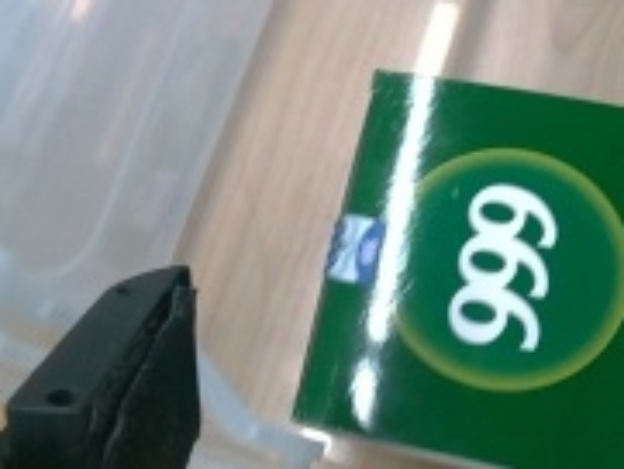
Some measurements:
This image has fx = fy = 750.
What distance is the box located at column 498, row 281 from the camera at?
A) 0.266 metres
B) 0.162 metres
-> B
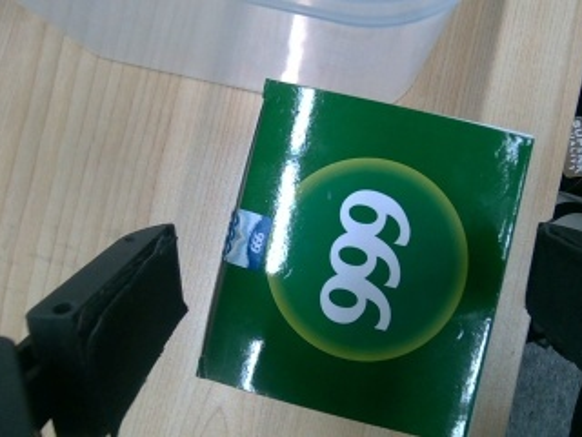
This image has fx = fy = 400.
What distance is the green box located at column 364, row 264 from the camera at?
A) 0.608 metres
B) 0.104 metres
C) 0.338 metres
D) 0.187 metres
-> B
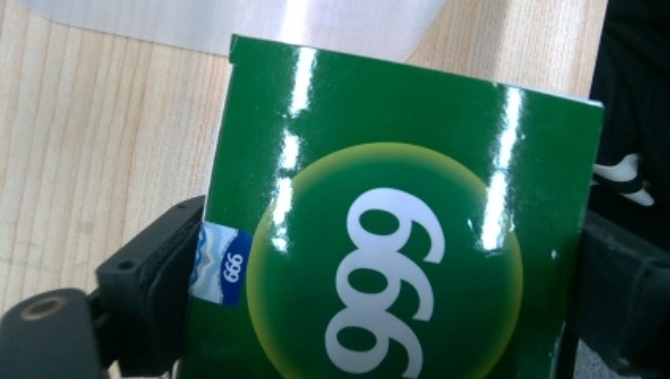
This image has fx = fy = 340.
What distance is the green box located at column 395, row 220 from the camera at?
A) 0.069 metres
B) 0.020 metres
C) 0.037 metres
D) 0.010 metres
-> A
